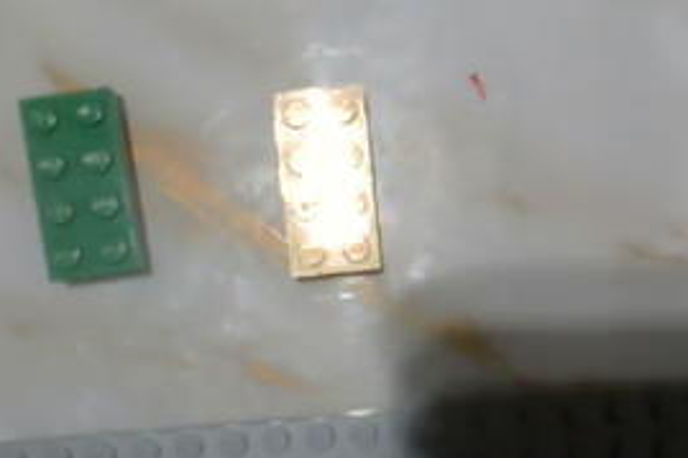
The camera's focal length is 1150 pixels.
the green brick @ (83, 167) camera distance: 20.2 cm
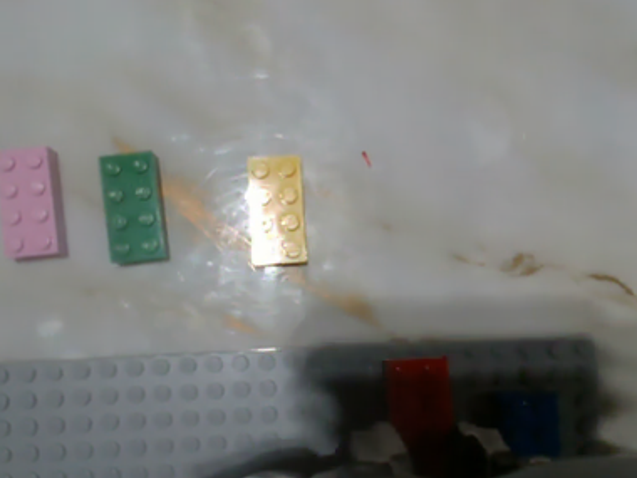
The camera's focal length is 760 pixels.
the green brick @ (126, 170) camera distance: 22.5 cm
